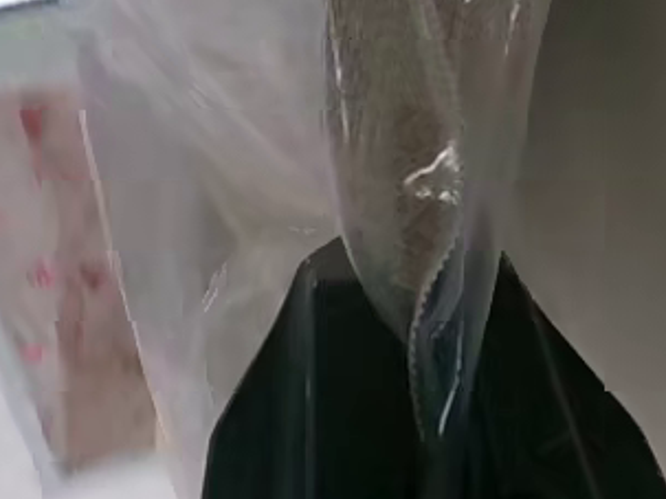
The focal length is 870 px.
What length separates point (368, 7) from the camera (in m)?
0.07

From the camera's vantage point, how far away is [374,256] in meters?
0.07

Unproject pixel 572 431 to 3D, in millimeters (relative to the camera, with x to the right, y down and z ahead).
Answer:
(18, 14, 66)

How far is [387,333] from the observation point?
6.8 cm

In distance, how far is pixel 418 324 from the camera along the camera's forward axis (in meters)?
0.07

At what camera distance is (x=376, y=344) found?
0.222 feet

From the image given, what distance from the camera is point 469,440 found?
0.07 m

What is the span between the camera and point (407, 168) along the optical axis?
0.225 ft

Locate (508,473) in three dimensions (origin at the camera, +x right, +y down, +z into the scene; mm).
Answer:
(13, 16, 63)

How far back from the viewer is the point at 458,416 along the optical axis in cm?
6.7

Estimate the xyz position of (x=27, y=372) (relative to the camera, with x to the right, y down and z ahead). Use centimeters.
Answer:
(-22.3, 8.9, 63.3)

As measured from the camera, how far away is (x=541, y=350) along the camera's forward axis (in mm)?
68

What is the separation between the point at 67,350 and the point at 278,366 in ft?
2.00
